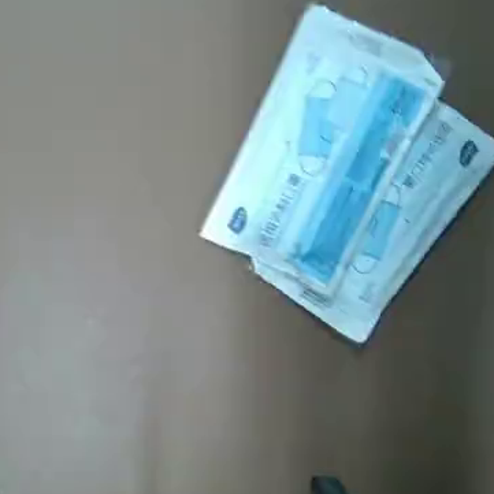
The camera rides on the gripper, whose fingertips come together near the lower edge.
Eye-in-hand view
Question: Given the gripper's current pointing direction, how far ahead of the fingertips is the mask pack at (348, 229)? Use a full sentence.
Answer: Looking down the gripper's axis, the fingertips are behind the mask pack at (348, 229) by 38.5 cm.

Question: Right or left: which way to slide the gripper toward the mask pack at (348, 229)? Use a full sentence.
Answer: Aligning the TCP with the mask pack at (348, 229) requires a shift to the right.

